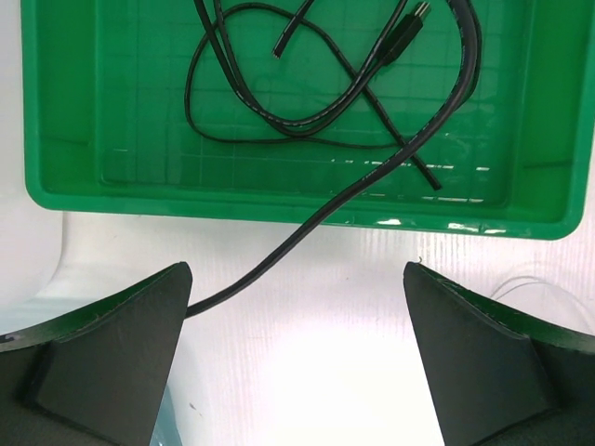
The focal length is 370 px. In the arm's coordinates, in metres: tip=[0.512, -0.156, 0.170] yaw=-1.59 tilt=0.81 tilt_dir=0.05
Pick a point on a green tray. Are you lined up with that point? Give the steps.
Green tray: pixel (112, 146)
Going straight down, the gripper lands at: (310, 234)
Gap right in the image ≈ -0.164 m
Gap up in the image ≈ 0.074 m
Image right, in the arm's axes = (cos(yaw), sin(yaw)) = (cos(-1.59), sin(-1.59)) = (-0.019, -1.000)
Image up, in the arm's axes = (-sin(yaw), cos(yaw)) = (1.000, -0.019)
Move = gap right × image right + gap up × image up = -0.164 × (-0.019, -1.000) + 0.074 × (1.000, -0.019) = (0.077, 0.163) m
Target = tip + move = (0.512, -0.156) + (0.077, 0.163) = (0.589, 0.007) m
Distance to move = √(0.077² + 0.163²) = 0.180 m
Lined up (within 0.02 m)? 0.180 ≥ 0.02, so no
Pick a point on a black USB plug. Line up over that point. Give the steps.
Black USB plug: pixel (407, 28)
Going straight down, the gripper lands at: (310, 234)
Gap right in the image ≈ 0.073 m
Gap up in the image ≈ 0.156 m
Image right, in the arm's axes = (cos(yaw), sin(yaw)) = (cos(-1.59), sin(-1.59)) = (-0.019, -1.000)
Image up, in the arm's axes = (-sin(yaw), cos(yaw)) = (1.000, -0.019)
Move = gap right × image right + gap up × image up = 0.073 × (-0.019, -1.000) + 0.156 × (1.000, -0.019) = (0.155, -0.076) m
Target = tip + move = (0.512, -0.156) + (0.155, -0.076) = (0.667, -0.232) m
Distance to move = √(0.155² + (-0.076)²) = 0.173 m
Lined up before moving (within 0.02 m)? 0.173 ≥ 0.02, so no
